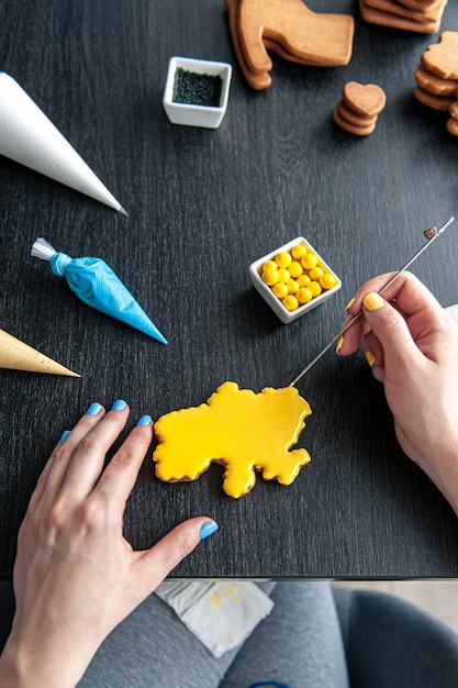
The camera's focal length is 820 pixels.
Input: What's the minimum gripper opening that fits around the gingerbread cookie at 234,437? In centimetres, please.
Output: 10.0
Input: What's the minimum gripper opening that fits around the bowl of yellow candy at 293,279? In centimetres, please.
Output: 5.8
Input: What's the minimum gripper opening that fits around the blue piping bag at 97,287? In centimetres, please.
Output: 2.9
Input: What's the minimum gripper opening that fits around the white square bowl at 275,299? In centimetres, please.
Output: 6.0
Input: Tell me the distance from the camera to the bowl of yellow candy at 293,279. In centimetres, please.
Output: 57.1
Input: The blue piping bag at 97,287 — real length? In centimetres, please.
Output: 11.2
